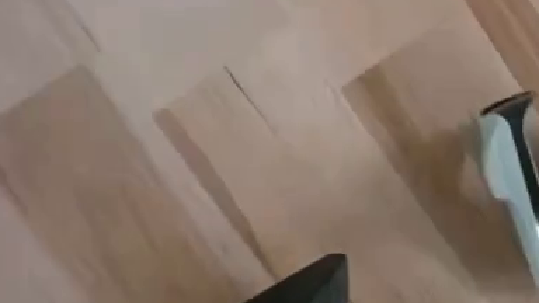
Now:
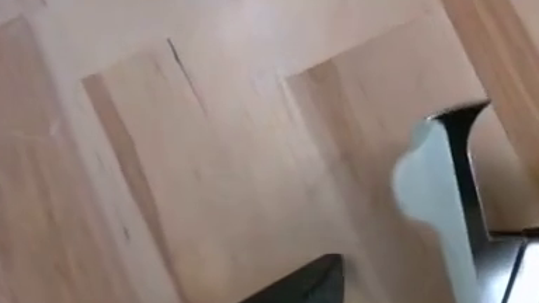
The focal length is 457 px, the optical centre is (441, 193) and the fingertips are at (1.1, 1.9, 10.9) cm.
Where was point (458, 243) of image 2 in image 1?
[524, 210]
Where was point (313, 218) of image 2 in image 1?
[385, 204]
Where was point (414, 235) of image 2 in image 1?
[472, 205]
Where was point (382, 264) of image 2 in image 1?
[449, 233]
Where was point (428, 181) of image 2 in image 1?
[502, 166]
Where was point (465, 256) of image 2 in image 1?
[530, 219]
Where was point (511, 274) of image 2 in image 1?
out of view
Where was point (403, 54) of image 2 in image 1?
[441, 55]
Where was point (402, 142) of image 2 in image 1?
[452, 131]
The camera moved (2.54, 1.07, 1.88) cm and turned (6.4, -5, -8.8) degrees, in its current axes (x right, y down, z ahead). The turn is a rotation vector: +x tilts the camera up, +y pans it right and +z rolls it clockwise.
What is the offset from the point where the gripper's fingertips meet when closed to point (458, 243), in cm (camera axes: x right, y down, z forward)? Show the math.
Same point in image 1: (524, 210)
Lens distortion: small
Corrected for the turn = (524, 210) rotated by (-6.4, 5, 8.8) degrees = (559, 278)
Shift in x = 559 - 458 = 101 px
Pixels from centre = 559 - 441 = 118 px
Depth = (focal length · move right - pixels from centre · move ahead) / shift = (457 · 2.54 - 118 · 1.88) / 101 = (1160.78 - 221.84) / 101 = 938.94 / 101 = 9.3 cm
Right of the camera = (x - centre x) · depth / focal length = (458 - 441) · 9.3 / 457 = 0.3 cm
Down from the camera = (y - centre y) · depth / focal length = (243 - 193) · 9.3 / 457 = 1.0 cm
Offset = (right, down, depth) - fingertips = (0.3, 1.0, 9.3) - (1.1, 1.9, 10.9) = (-0.8, -0.9, -1.6) cm
Between the fingers? maybe
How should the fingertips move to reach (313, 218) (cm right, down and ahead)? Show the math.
Same point in image 1: (385, 204)
Lens distortion: small
Corrected for the turn = (385, 204) rotated by (-6.4, 5, 8.8) degrees = (420, 249)
Shift in x = 420 - 313 = 107 px
Pixels from centre = 420 - 441 = -21 px
Depth = (focal length · move right - pixels from centre · move ahead) / shift = (457 · 2.54 - (-21) · 1.88) / 107 = (1160.78 - (-39.48)) / 107 = 1200.26 / 107 = 11.2 cm
Right of the camera = (x - centre x) · depth / focal length = (313 - 441) · 11.2 / 457 = -3.1 cm
Down from the camera = (y - centre y) · depth / focal length = (218 - 193) · 11.2 / 457 = 0.6 cm
Offset = (right, down, depth) - fingertips = (-3.1, 0.6, 11.2) - (1.1, 1.9, 10.9) = (-4.2, -1.3, 0.3) cm
Between the fingers? maybe
